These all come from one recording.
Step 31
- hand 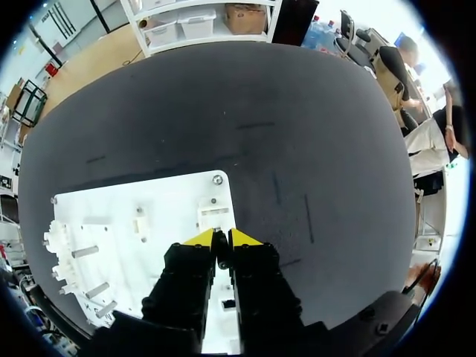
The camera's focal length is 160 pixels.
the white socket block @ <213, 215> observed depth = 4.9 inches
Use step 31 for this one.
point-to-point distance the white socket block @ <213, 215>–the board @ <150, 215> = 2.7 inches
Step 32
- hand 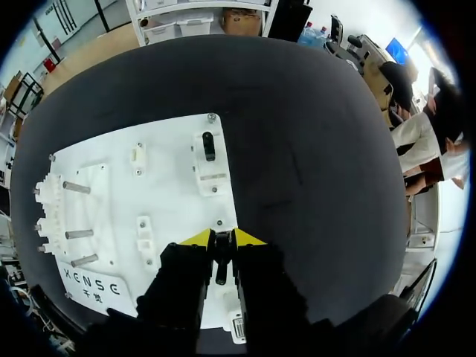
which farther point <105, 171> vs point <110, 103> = point <110, 103>
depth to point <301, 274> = 5.8 inches
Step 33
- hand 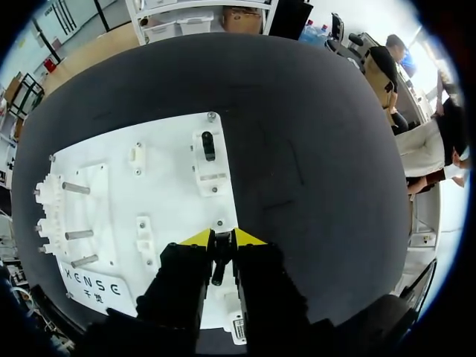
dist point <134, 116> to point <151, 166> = 3.2 inches
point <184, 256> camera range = 2.6 inches
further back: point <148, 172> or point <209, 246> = point <148, 172>
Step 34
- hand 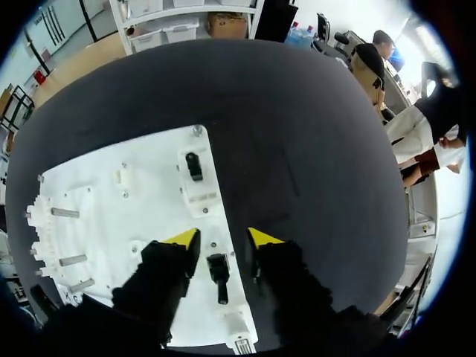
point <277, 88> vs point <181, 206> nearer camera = point <181, 206>
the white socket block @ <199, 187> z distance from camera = 4.9 inches
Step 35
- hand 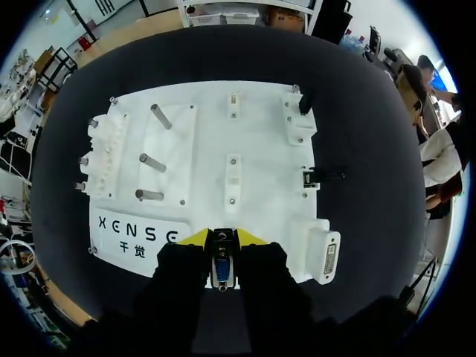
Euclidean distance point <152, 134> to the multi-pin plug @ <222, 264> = 6.2 inches
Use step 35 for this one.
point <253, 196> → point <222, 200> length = 1.3 inches
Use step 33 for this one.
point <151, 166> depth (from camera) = 5.9 inches
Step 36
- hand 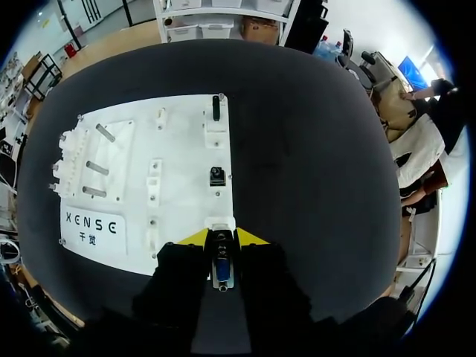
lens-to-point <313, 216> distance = 7.5 inches
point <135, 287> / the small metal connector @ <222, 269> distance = 6.2 inches
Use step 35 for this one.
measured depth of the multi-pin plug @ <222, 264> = 3.8 inches
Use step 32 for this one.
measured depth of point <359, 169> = 7.5 inches
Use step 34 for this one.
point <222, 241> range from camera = 5.3 inches
